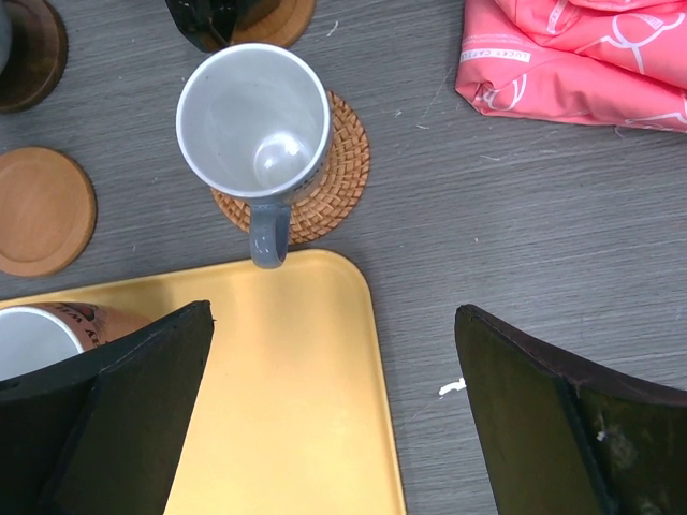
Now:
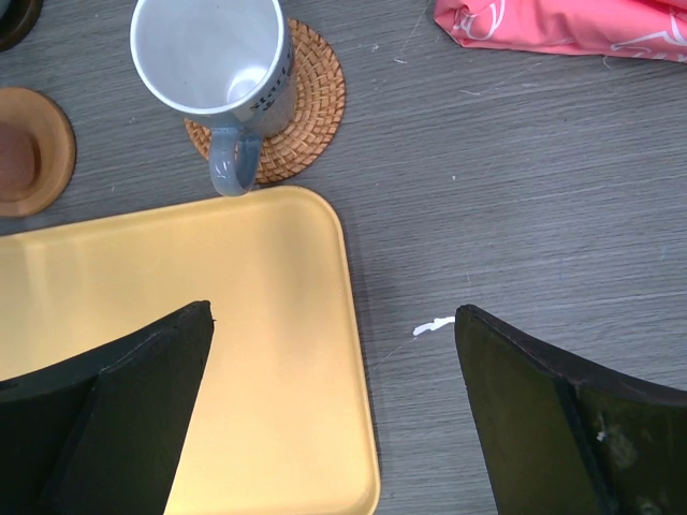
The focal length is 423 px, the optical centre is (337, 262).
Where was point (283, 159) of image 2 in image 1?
[309, 221]
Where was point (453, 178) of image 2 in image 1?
[476, 240]
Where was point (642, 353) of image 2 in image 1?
hidden
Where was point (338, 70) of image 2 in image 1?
[363, 135]
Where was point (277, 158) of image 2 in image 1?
[303, 220]
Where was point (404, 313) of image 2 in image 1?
[429, 373]
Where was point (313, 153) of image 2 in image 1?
[339, 216]
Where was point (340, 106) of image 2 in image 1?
[365, 170]
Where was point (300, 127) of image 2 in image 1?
[325, 190]
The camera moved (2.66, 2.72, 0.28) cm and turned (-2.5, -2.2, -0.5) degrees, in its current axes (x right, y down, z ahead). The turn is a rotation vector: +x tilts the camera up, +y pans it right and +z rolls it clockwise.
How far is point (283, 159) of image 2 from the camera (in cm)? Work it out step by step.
In image 1: (309, 221)
Lens distortion: small
With the camera's turn undone = (309, 221) rotated by (2.5, 2.2, 0.5) degrees = (326, 202)
Disparity in x = 326 - 283 = 43 px
Pixels from centre = 326 - 337 = -11 px
Depth = (focal length × move right - pixels from centre × move ahead) / disparity = (423 × 2.66 - (-11) × 0.28) / 43 = (1125.18 - (-3.08)) / 43 = 1128.26 / 43 = 26.2 cm
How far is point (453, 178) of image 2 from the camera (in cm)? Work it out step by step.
In image 1: (476, 240)
Lens distortion: small
With the camera's turn undone = (476, 240) rotated by (2.5, 2.2, 0.5) degrees = (495, 222)
Disparity in y = 222 - 178 = 44 px
Pixels from centre = 222 - 262 = -40 px
Depth = (focal length × move down - pixels from centre × move ahead) / disparity = (423 × 2.72 - (-40) × 0.28) / 44 = (1150.56 - (-11.2)) / 44 = 1161.76 / 44 = 26.4 cm
